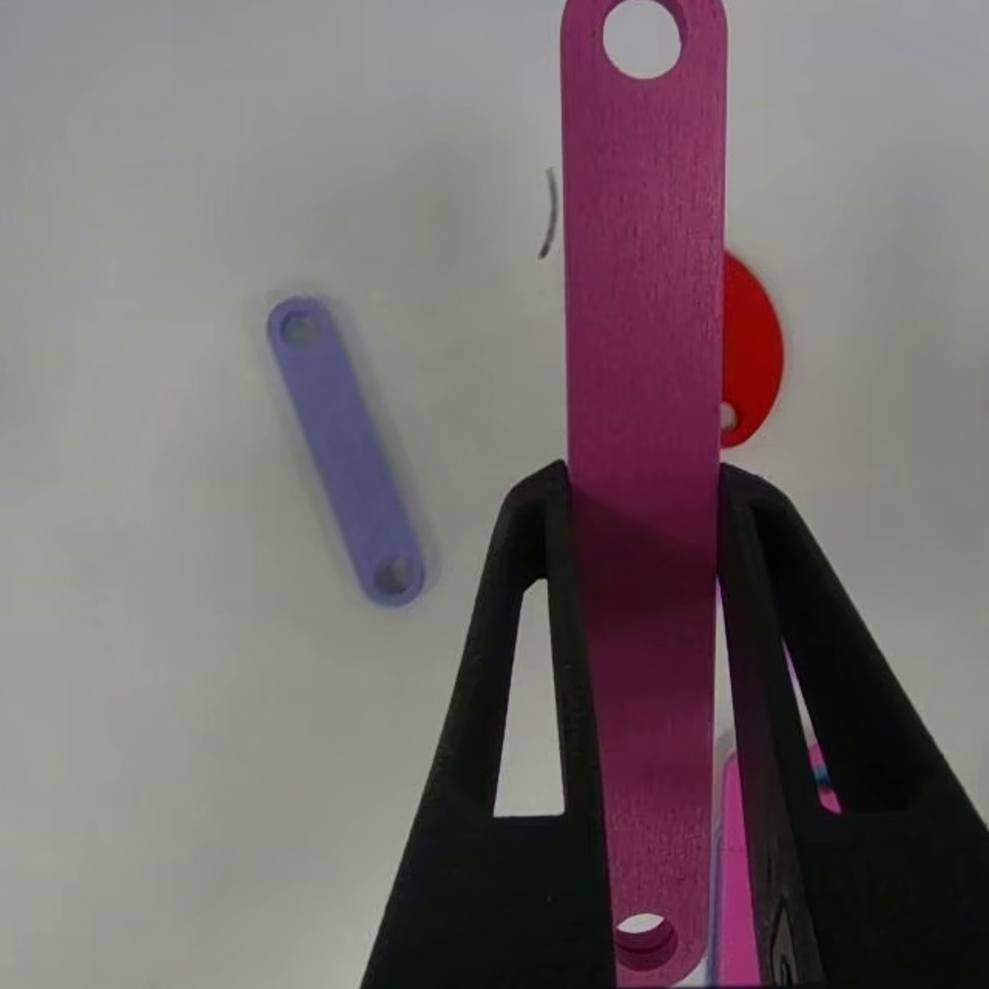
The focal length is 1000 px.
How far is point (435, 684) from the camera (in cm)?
27.4
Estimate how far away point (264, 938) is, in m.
0.26
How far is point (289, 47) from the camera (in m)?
0.28
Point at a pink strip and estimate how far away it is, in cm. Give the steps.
Location: (636, 551)
Edges: (573, 490), (716, 490)
Apparent size = 716 - 573 = 143 px
True size ~ 1.7 cm
Distance from the camera = focal length * true size / apparent size = 1000 * 1.7 / 143 = 11.9 cm
